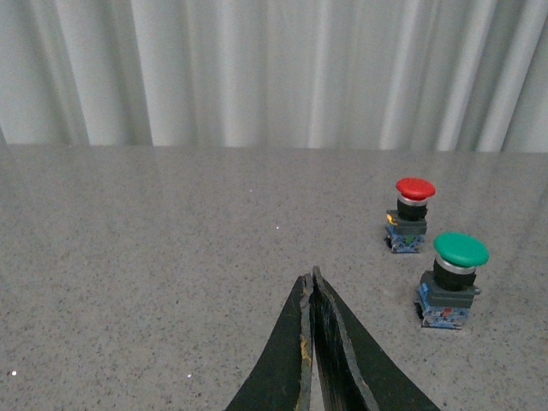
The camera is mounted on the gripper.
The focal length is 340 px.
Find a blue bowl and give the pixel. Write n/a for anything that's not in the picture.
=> n/a
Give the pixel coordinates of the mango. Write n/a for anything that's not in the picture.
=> n/a
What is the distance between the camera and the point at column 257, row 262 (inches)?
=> 14.0
